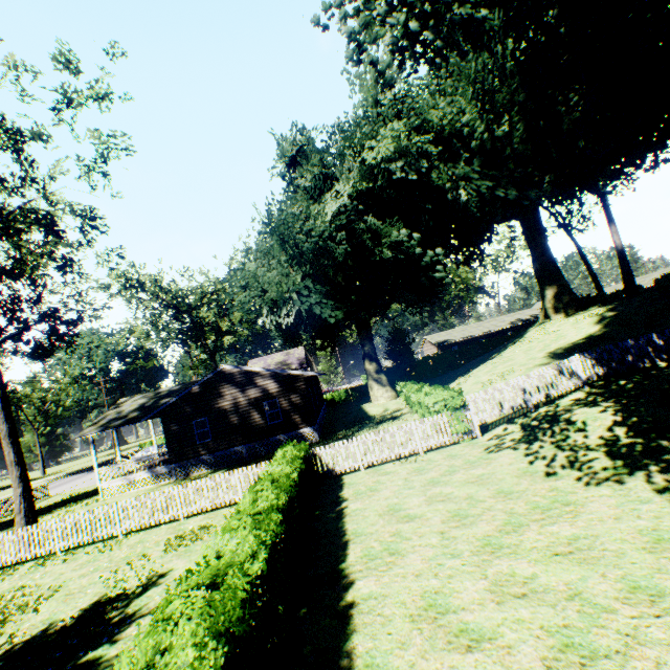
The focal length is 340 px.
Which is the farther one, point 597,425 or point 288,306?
point 288,306

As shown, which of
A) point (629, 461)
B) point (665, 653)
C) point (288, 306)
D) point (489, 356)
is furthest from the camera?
point (489, 356)

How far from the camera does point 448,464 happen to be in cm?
1186

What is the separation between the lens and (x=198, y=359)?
150ft

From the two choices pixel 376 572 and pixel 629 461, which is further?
pixel 629 461

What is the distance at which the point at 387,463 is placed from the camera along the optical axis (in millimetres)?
13867

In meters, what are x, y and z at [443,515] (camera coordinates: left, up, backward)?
(-2.70, -4.51, -8.36)

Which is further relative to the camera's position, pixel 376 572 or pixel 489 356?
pixel 489 356

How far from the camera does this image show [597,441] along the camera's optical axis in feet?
34.1

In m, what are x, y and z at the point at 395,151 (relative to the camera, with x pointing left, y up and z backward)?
(-4.03, 12.31, -22.44)

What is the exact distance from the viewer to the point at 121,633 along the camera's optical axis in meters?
7.02

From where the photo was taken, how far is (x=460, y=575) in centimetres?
607

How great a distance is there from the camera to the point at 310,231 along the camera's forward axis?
2244 centimetres

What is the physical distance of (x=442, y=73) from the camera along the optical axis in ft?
67.2

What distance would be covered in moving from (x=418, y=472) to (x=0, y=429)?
728 inches

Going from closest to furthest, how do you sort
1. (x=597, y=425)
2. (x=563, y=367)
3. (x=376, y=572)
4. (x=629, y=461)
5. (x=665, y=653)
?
(x=665, y=653), (x=376, y=572), (x=629, y=461), (x=597, y=425), (x=563, y=367)

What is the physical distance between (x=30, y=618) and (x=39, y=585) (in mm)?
2461

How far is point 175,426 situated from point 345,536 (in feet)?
60.4

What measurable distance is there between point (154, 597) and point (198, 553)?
188 centimetres

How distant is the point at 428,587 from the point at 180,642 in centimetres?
420

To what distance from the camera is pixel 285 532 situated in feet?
24.4

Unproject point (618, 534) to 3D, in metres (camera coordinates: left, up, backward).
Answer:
(-5.10, -3.59, -6.03)

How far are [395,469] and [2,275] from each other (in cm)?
2332
